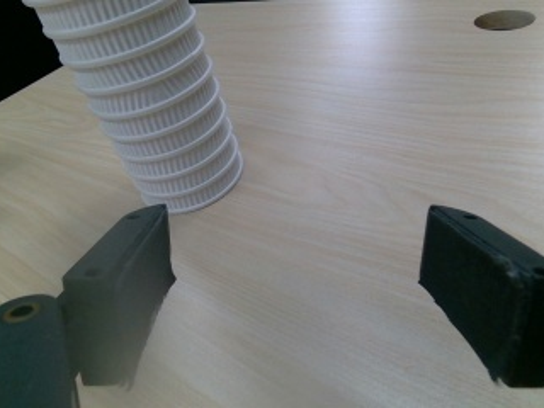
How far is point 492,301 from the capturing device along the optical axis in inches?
2.89

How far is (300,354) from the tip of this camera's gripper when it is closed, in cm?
7.7

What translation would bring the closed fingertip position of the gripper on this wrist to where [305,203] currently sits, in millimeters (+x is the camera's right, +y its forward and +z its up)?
(14, 117, 7)

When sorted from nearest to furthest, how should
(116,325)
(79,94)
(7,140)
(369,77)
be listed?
(116,325)
(369,77)
(7,140)
(79,94)

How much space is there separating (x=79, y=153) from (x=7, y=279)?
0.140 m

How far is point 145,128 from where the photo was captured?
0.203 metres

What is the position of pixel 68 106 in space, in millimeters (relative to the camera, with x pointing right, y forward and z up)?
(-238, 425, 115)

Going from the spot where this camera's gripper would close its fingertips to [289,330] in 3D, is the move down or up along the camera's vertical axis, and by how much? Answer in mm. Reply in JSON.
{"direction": "down", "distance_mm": 52}

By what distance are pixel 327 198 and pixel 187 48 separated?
11.7 cm

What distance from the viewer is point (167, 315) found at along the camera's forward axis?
189 mm

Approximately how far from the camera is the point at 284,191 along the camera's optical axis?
0.791 ft

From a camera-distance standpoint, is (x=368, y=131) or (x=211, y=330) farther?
(x=368, y=131)

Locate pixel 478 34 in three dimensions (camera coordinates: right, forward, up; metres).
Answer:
(0.191, 0.344, 0.157)

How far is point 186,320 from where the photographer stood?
0.607ft

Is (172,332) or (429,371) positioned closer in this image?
(429,371)

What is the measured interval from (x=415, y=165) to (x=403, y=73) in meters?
0.124

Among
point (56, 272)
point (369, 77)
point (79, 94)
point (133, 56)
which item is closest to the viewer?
point (133, 56)

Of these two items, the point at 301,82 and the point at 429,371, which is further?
the point at 301,82

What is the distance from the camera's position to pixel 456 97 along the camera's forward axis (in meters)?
0.279

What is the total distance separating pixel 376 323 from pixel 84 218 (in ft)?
0.697

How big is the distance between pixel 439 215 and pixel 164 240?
68 millimetres

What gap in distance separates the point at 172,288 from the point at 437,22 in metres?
0.369

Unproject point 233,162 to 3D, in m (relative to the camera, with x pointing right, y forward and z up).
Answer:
(-0.026, 0.250, 0.028)

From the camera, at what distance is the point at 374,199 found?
0.219 metres

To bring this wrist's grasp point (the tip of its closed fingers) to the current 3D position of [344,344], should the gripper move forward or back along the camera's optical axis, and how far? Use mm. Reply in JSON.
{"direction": "forward", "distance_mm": 48}

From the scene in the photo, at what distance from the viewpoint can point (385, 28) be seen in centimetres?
39.8

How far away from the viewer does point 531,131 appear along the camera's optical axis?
235 mm
